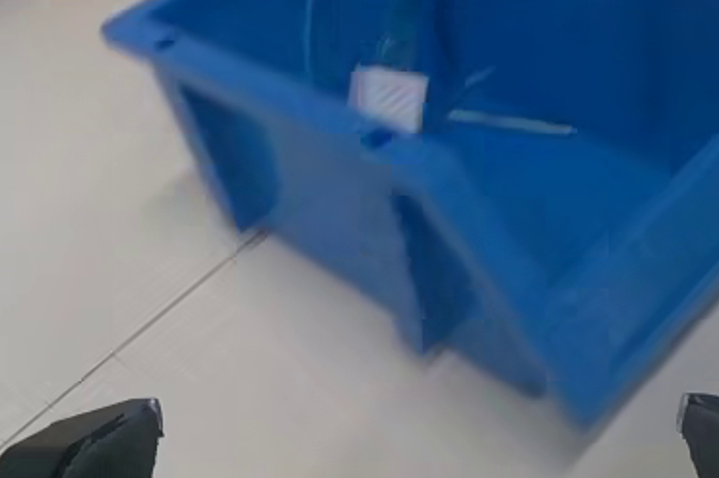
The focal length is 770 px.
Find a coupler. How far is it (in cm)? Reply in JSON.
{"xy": [384, 91], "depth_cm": 25.5}
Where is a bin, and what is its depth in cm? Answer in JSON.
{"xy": [652, 256], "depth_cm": 18.1}
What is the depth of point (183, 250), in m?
0.290
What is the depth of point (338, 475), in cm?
21.2
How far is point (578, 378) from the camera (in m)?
0.170
